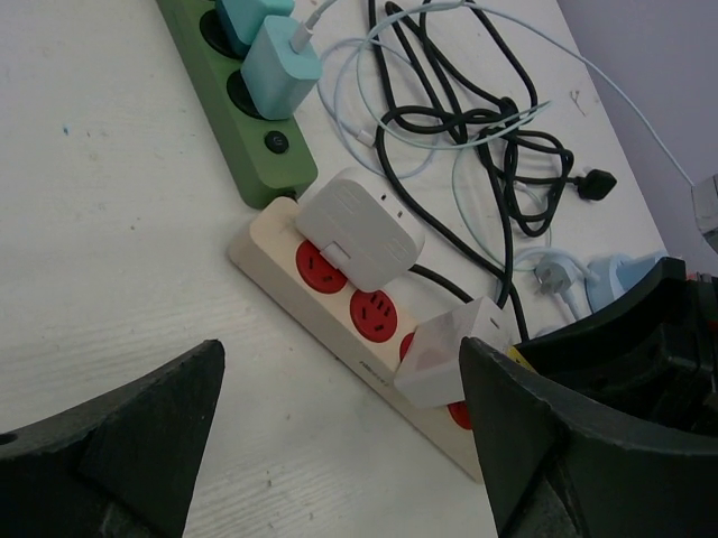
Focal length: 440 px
(1) To reach the large white adapter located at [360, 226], what x, y, z offset in m should be added to the fingertip position? Axes are the camera's: x right, y down, z forward.
Solution: (0.005, -0.049, 0.086)
(2) Give the vector from the gripper fingertips to the power strip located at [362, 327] in m, in the camera frame with x right, y down, z forward.
Solution: (0.006, 0.008, 0.113)
